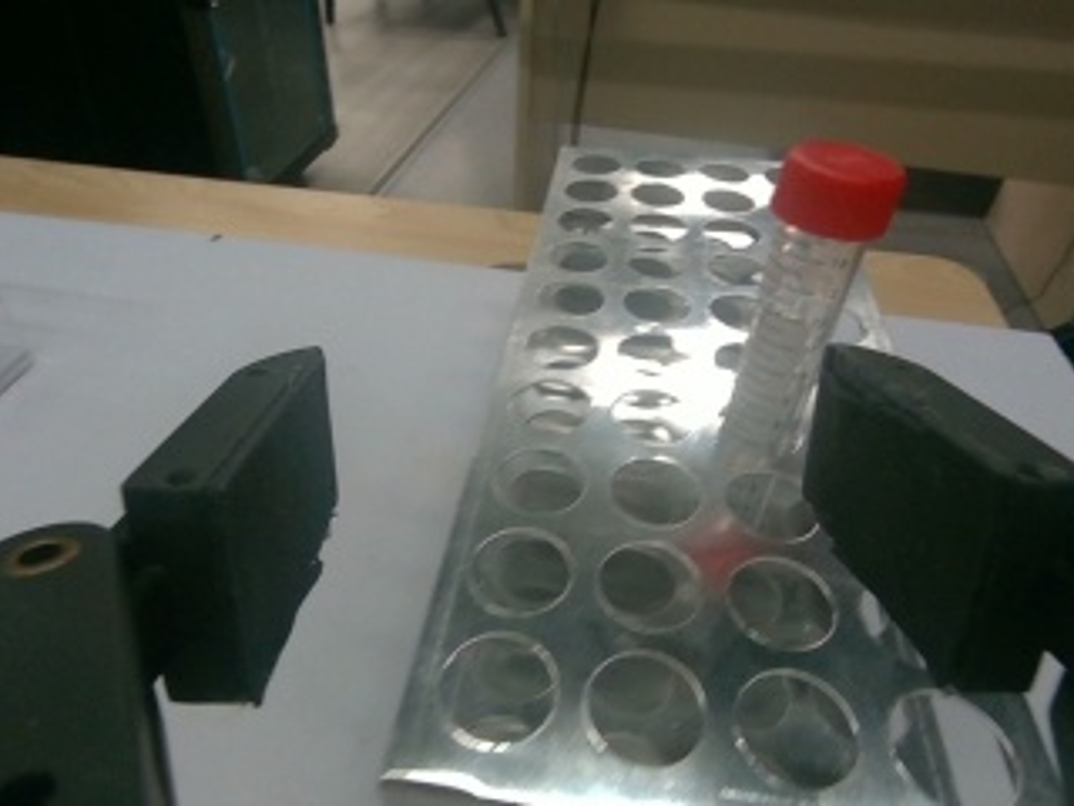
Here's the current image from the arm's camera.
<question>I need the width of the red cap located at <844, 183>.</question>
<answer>roughly 19 millimeters</answer>
